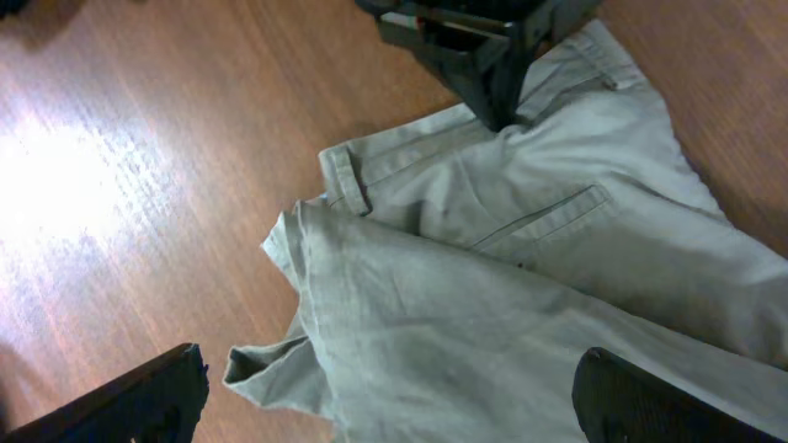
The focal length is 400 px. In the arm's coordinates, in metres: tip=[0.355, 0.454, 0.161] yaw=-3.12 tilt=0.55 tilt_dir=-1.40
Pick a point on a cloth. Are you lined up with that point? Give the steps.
Cloth: at (518, 246)
Where the gripper would land: (413, 304)
Gap right in the picture ≈ 0.066 m
Gap up in the picture ≈ 0.036 m
Picture right, in the arm's axes = (cos(yaw), sin(yaw)) = (cos(-3.12), sin(-3.12)) = (-1.000, -0.022)
Picture up, in the arm's axes = (-sin(yaw), cos(yaw)) = (0.022, -1.000)
Move = gap right × picture right + gap up × picture up = 0.066 × (-1.000, -0.022) + 0.036 × (0.022, -1.000) = (-0.065, -0.037) m
New position = tip + move = (0.355, 0.454) + (-0.065, -0.037) = (0.290, 0.417) m
Distance to move = √((-0.065)² + (-0.037)²) = 0.075 m
Lined up (within 0.02 m)? 0.075 ≥ 0.02, so no
